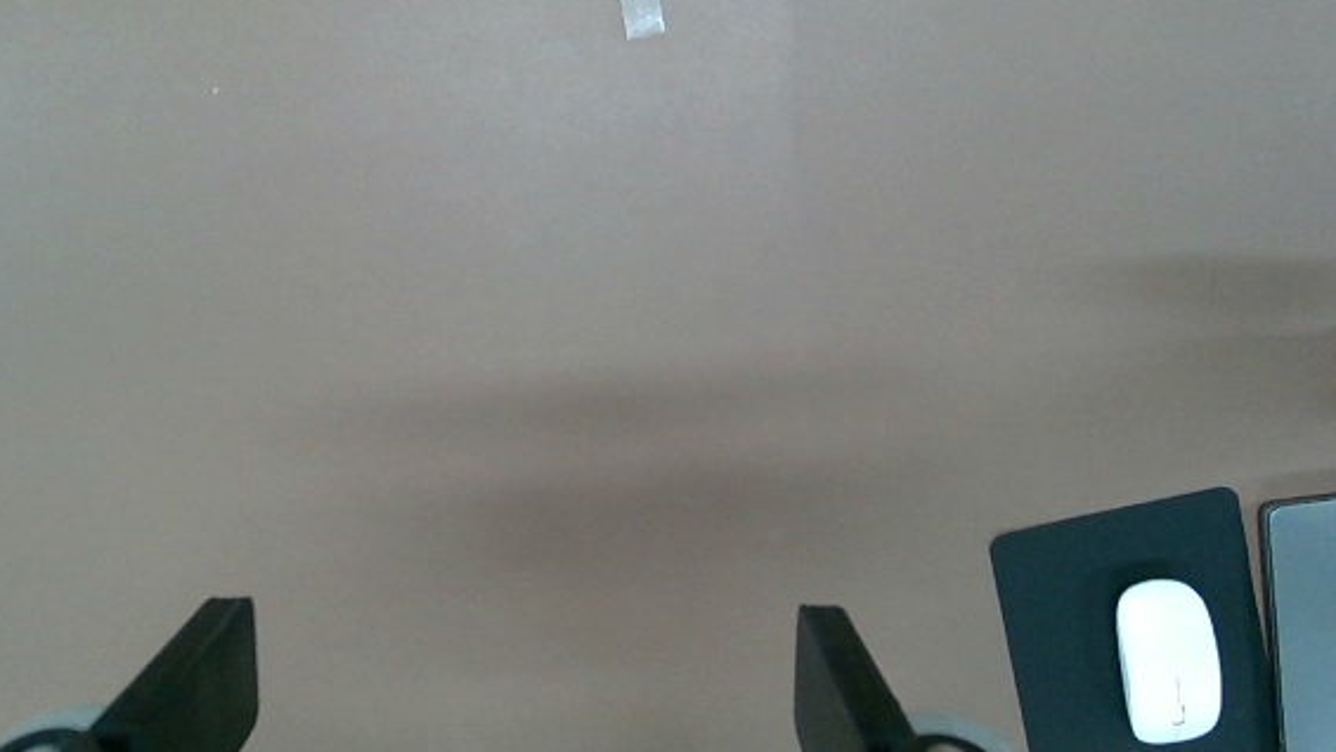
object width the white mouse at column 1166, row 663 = 6 cm
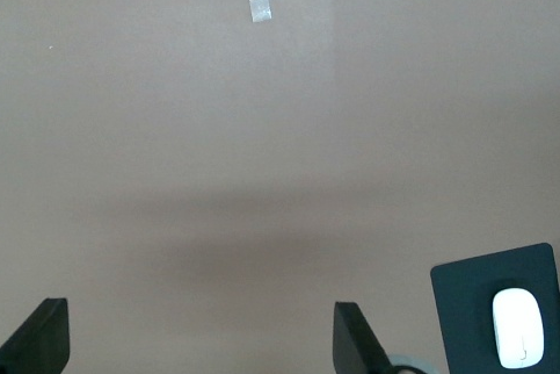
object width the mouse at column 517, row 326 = 6 cm
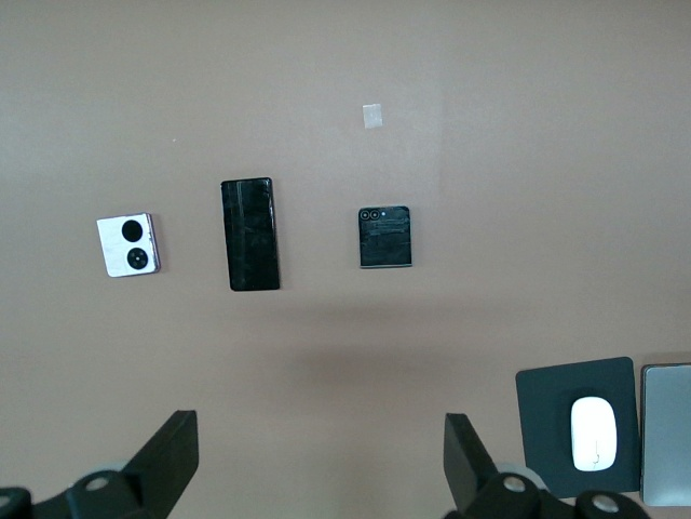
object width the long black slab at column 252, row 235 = 7 cm
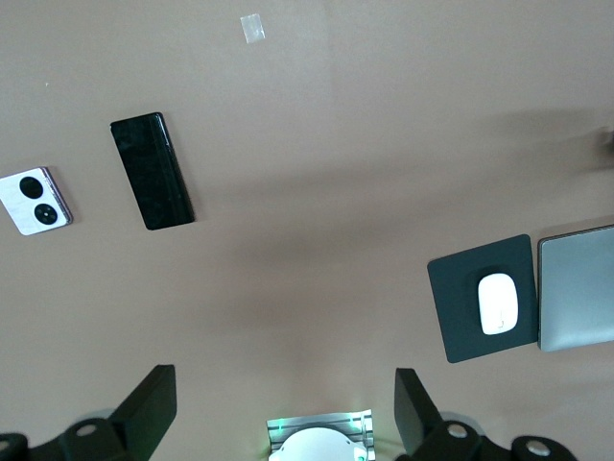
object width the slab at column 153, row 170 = 7 cm
